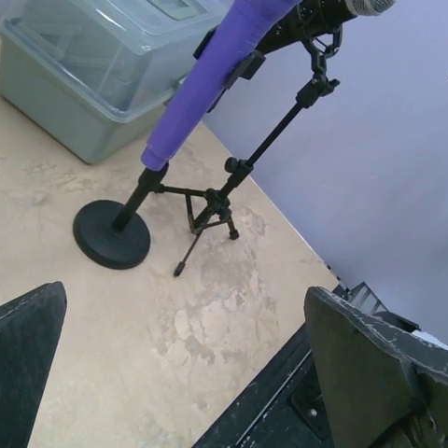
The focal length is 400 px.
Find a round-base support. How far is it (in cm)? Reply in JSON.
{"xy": [118, 249], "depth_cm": 53.2}
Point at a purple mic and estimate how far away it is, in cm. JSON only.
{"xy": [252, 18], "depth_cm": 30.9}
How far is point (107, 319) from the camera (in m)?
0.479
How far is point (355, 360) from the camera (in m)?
0.099
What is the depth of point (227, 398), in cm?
50.5
